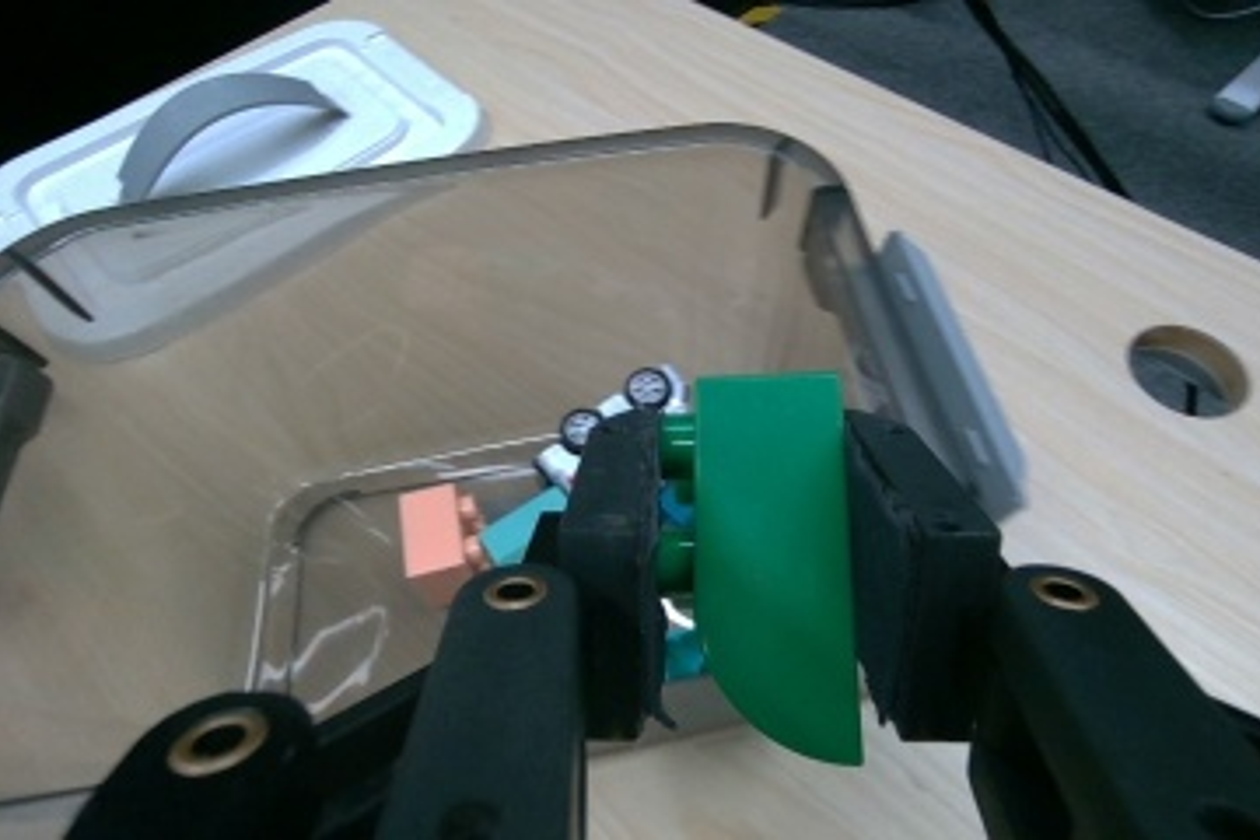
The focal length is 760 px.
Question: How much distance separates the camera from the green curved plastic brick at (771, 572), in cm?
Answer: Around 9.2 cm.

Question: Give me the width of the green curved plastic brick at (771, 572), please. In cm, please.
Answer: Roughly 1.9 cm.

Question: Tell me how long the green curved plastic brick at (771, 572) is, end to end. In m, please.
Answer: Around 0.045 m long.

